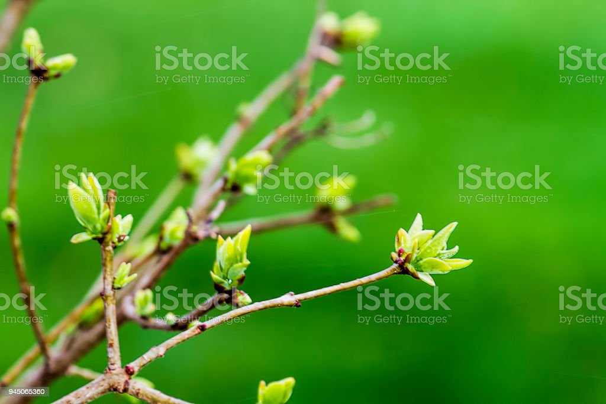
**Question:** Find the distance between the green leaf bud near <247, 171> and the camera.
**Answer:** In camera coordinates, the green leaf bud near <247, 171> has a depth of 26.8cm.

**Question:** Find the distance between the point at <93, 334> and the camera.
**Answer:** In camera coordinates, the point at <93, 334> has a depth of 26.9cm.

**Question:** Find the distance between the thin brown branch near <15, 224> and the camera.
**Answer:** In camera coordinates, the thin brown branch near <15, 224> has a depth of 25.7cm.

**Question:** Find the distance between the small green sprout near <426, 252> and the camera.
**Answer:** In camera coordinates, the small green sprout near <426, 252> has a depth of 21.5cm.

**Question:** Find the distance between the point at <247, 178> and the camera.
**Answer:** In camera coordinates, the point at <247, 178> has a depth of 27.0cm.

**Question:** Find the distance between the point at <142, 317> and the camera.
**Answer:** In camera coordinates, the point at <142, 317> has a depth of 25.3cm.

